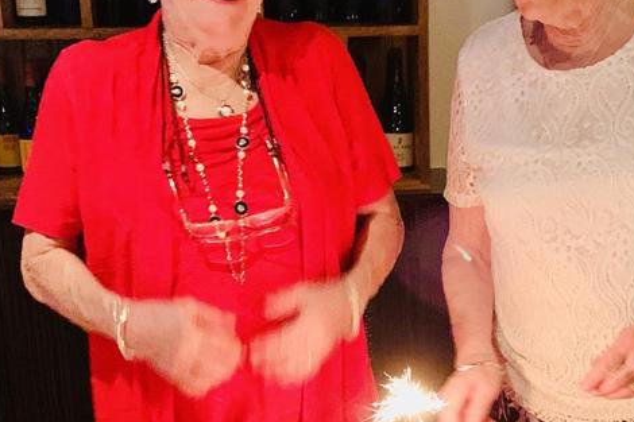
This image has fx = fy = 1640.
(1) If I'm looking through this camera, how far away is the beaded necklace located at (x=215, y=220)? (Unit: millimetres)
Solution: roughly 2044 millimetres
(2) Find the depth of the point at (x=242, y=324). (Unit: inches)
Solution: roughly 82 inches
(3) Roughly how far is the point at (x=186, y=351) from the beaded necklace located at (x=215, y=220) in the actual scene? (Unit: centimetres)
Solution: roughly 17 centimetres
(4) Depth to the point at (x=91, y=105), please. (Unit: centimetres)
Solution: roughly 203 centimetres
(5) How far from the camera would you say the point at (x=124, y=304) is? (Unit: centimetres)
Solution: roughly 201 centimetres
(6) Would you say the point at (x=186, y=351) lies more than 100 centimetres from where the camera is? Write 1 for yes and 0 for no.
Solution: 1
